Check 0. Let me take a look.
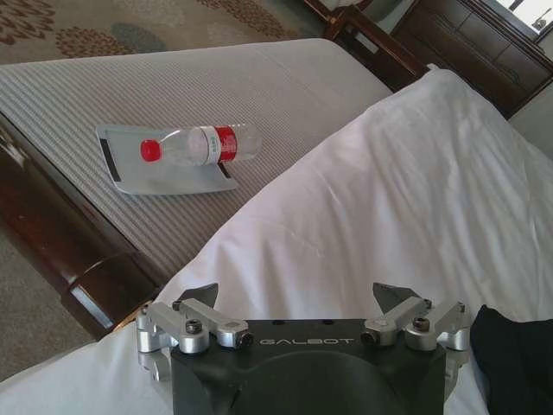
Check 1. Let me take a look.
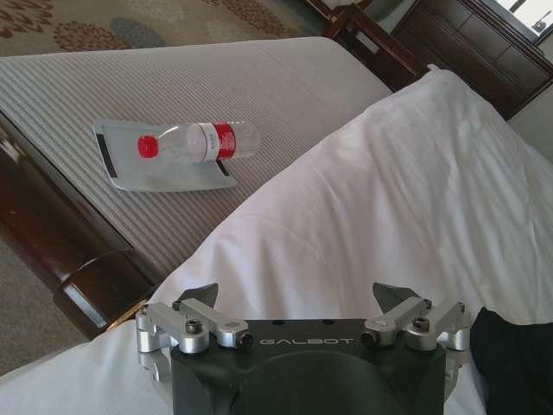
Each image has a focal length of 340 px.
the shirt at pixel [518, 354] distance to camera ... 347 millimeters
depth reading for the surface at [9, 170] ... 266 millimeters
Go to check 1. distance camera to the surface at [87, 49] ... 1351 millimeters
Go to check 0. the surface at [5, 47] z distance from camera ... 1168 millimeters
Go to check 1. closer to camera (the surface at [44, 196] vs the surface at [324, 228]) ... The surface at [44, 196]
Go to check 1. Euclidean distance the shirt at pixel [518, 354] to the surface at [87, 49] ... 1632 millimeters
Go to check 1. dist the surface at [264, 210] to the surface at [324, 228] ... 61 millimeters
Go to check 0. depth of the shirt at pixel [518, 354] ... 349 millimeters
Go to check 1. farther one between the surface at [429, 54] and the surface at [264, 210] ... The surface at [429, 54]
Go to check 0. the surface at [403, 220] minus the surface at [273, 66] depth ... -569 millimeters
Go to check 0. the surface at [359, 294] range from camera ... 308 millimeters
